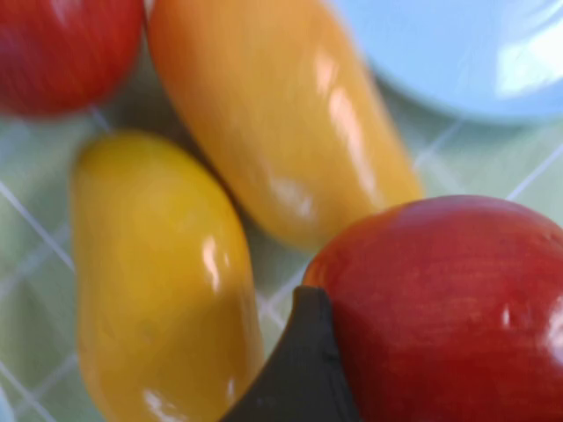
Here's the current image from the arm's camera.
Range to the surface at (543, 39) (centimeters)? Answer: about 24.6 centimeters
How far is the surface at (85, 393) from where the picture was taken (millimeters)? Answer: about 225 millimeters
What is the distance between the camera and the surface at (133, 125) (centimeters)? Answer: about 22.9 centimeters
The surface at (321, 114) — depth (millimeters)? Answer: about 184 millimeters
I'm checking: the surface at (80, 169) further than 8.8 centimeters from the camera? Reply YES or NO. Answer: YES
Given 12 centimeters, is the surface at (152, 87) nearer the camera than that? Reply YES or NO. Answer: NO
